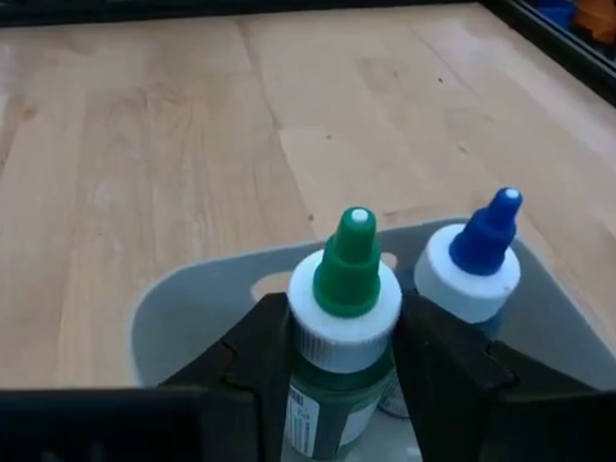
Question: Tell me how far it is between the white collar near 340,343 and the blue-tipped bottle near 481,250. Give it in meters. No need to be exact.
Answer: Looks like 0.05 meters.

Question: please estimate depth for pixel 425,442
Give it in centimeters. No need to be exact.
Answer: I'd estimate 8 centimeters.

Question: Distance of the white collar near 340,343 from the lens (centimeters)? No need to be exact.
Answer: Maybe 9 centimeters.

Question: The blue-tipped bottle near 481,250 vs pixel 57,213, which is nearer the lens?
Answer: The nearer one is the blue-tipped bottle near 481,250.

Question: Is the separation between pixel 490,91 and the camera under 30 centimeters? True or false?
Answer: False.

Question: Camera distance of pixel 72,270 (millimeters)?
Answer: It's about 225 millimeters away.

